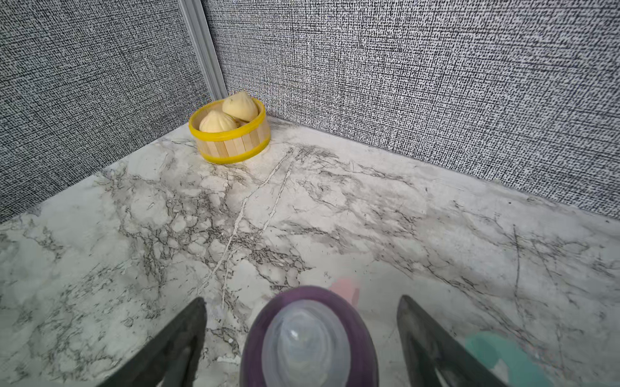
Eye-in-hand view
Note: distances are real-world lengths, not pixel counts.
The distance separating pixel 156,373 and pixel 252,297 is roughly 21.1 centimetres.
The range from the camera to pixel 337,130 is 50.9 centimetres.
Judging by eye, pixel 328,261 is 29.2 centimetres from the camera.
